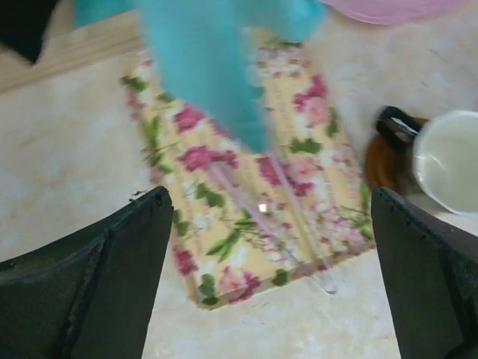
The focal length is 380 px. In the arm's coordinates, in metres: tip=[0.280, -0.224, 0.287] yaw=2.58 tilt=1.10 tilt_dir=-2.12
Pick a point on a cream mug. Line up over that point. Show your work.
Cream mug: pixel (465, 151)
Going straight down, the gripper lands at: (276, 222)
Error right in the picture ≈ 0.172 m
Error up in the picture ≈ 0.061 m
Picture right, in the arm's axes = (cos(yaw), sin(yaw)) = (cos(2.58), sin(2.58)) = (-0.846, 0.533)
Picture up, in the arm's axes = (-sin(yaw), cos(yaw)) = (-0.533, -0.846)
Move = error right * picture right + error up * picture up = 0.172 * (-0.846, 0.533) + 0.061 * (-0.533, -0.846) = (-0.178, 0.040) m
Goal = tip + move = (0.280, -0.224) + (-0.178, 0.040) = (0.102, -0.184) m
Length of the move = sqrt((-0.178)^2 + 0.040^2) = 0.182 m
Lined up before moving (within 0.02 m)? 0.182 >= 0.02, so no
